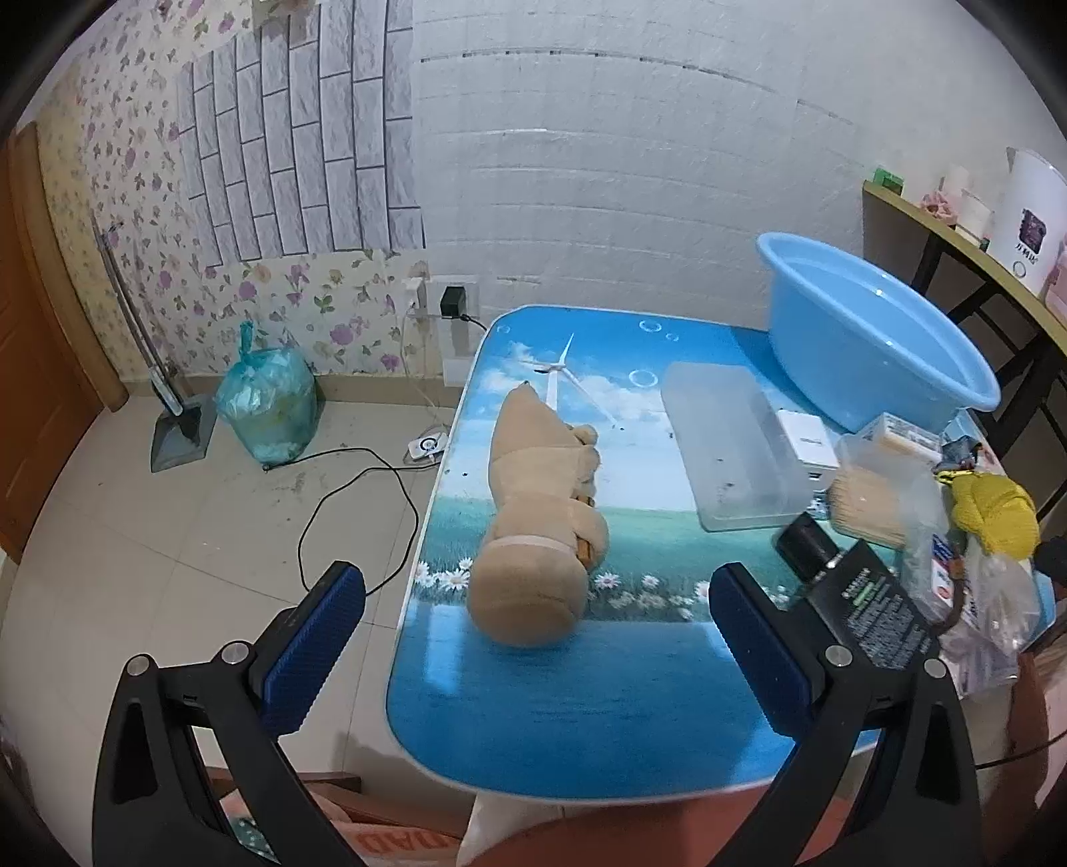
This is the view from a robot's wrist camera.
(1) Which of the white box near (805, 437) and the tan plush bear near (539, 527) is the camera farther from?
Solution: the white box
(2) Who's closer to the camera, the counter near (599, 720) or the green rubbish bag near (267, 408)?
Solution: the counter
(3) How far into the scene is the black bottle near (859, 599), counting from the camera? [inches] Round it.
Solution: around 5 inches
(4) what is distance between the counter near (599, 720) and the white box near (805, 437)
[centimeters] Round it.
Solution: around 19 centimeters
